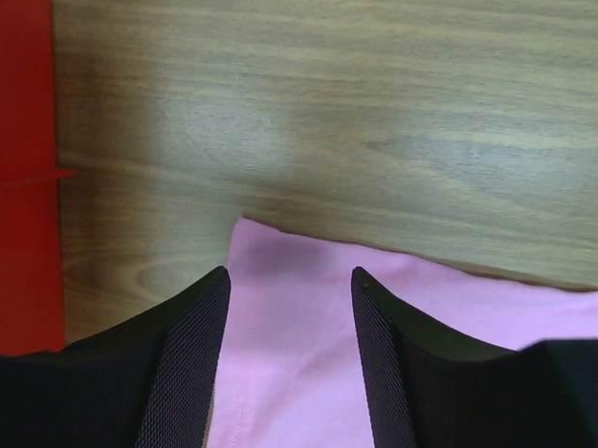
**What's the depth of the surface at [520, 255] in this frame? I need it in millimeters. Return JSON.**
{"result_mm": 175}

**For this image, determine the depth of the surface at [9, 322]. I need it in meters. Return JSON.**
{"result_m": 0.143}

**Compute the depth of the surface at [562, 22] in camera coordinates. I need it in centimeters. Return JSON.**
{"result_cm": 15.0}

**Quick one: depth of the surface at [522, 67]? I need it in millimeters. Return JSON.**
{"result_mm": 155}

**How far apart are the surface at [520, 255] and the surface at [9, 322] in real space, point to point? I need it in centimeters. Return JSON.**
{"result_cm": 22.0}

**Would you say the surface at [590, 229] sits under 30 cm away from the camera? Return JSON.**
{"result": true}

